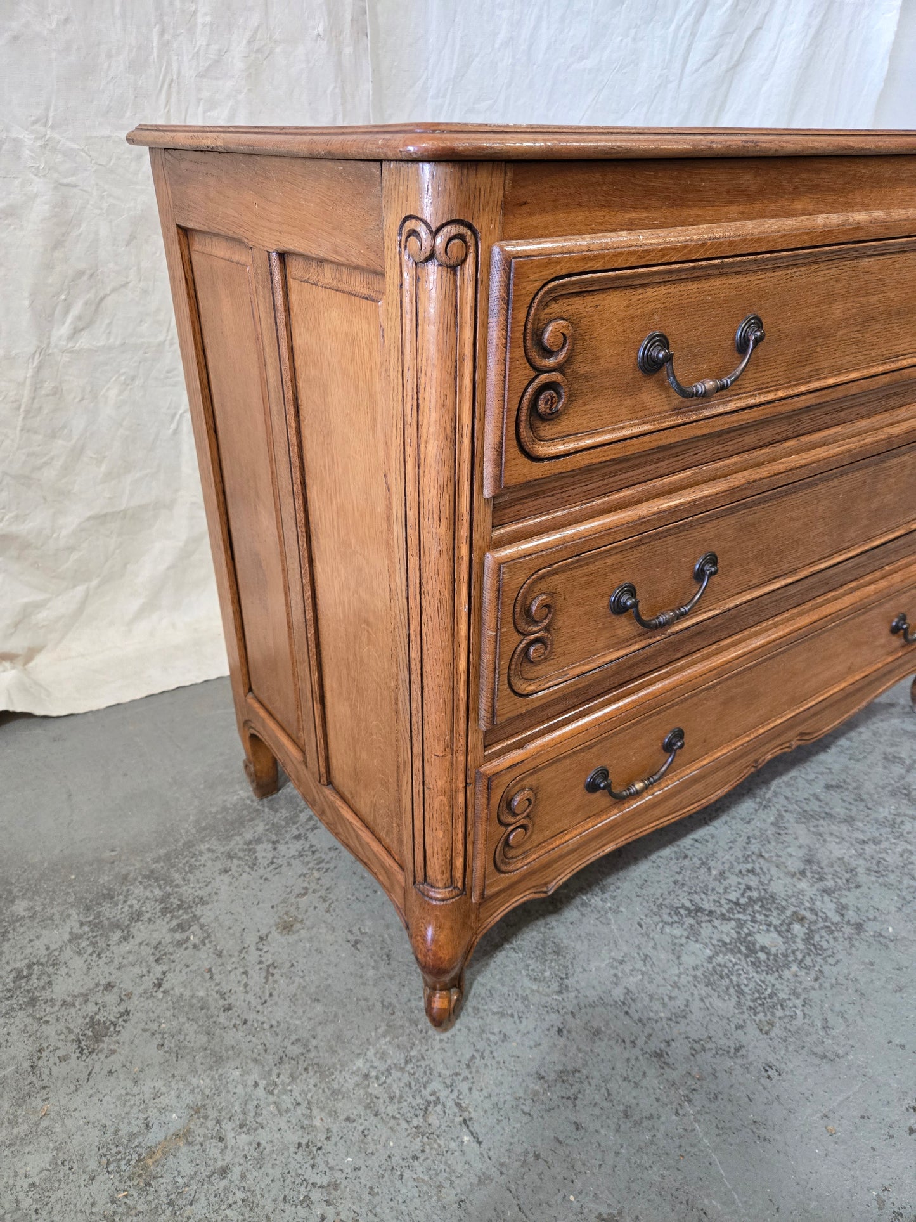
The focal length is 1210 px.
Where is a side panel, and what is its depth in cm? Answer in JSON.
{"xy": [353, 534], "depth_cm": 124.1}
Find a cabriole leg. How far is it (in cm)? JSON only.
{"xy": [441, 952], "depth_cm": 132.3}
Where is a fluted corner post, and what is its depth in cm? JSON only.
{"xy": [437, 529], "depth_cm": 108.5}
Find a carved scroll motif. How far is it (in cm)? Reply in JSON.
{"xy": [546, 375], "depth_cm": 105.0}
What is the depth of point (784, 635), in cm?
150.7
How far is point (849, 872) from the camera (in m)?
1.677
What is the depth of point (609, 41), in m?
1.910
